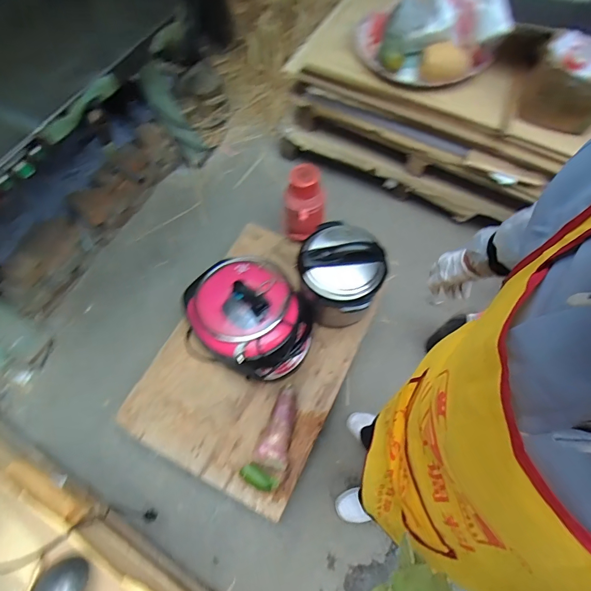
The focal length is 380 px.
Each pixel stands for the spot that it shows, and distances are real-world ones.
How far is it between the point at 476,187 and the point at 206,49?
159.5 cm

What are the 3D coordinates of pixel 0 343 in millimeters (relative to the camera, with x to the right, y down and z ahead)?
(-1126, 182, 1451)

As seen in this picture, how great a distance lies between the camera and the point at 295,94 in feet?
5.93

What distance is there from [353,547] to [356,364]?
0.59 m

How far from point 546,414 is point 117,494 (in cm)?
130.1

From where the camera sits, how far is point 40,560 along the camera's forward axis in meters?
0.77

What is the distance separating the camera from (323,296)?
1.20m

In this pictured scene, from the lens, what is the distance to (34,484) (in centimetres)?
90.1

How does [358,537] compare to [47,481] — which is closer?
[47,481]

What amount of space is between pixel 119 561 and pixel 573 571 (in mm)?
1074

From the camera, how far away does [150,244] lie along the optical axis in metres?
1.73

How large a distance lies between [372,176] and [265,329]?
3.667ft

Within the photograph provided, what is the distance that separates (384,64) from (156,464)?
1707 millimetres

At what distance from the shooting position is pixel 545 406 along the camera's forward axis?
21.7cm

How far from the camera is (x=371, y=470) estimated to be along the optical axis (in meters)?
0.80

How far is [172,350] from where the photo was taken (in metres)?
1.35

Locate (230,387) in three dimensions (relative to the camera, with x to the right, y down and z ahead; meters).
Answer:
(-0.217, 0.309, 1.274)

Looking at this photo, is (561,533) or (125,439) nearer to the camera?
(561,533)

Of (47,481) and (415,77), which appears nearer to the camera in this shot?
(47,481)

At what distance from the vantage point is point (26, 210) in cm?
146.1

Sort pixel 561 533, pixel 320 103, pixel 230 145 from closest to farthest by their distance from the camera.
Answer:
pixel 561 533 < pixel 320 103 < pixel 230 145

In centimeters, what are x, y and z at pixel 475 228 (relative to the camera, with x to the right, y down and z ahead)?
(85.7, -32.1, 181.1)

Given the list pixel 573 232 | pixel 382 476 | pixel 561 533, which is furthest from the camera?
pixel 382 476
